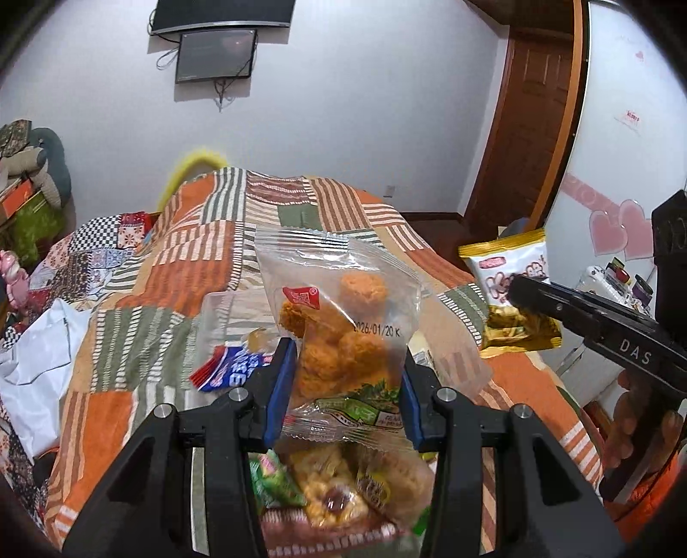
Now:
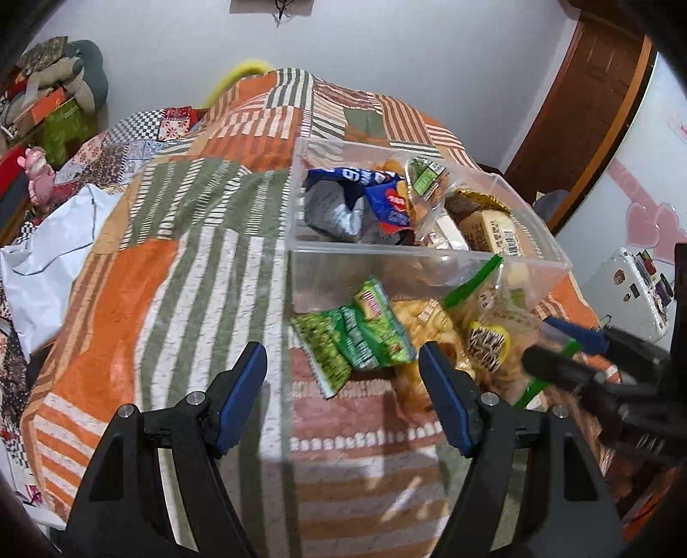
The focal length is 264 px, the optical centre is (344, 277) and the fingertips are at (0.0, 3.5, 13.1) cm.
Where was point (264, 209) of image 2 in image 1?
[193, 361]
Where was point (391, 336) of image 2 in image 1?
[286, 486]
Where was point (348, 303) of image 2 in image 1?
[253, 462]
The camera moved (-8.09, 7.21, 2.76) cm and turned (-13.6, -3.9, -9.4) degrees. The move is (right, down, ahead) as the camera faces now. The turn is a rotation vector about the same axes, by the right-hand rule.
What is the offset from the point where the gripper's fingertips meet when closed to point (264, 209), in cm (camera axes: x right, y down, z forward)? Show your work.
Match in image 1: (193, 361)
Lens distortion: too large to triangulate
Depth by eye ≈ 24.9 cm
Right of the camera ≈ -8.0 cm
Down from the camera ≈ -6.8 cm
Offset = (right, down, depth) - fingertips = (-8.0, -6.8, 24.9) - (0.0, 3.5, 13.1) = (-8.0, -10.3, 11.8) cm
Would the fingertips close on that exact spot? no
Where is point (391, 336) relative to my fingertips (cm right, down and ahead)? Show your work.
Match in image 1: (286, 486)
Lens distortion: too large to triangulate
Depth by eye ≈ 14.9 cm
Right of the camera = (x - centre x) · depth / focal length = (391 - 344) · 14.9 / 264 = 2.7 cm
Down from the camera = (y - centre y) · depth / focal length = (336 - 277) · 14.9 / 264 = 3.3 cm
Offset = (right, down, depth) - fingertips = (2.7, 3.3, 14.9) - (0.0, 3.5, 13.1) = (2.7, -0.2, 1.8) cm
Would the fingertips close on that exact spot? no
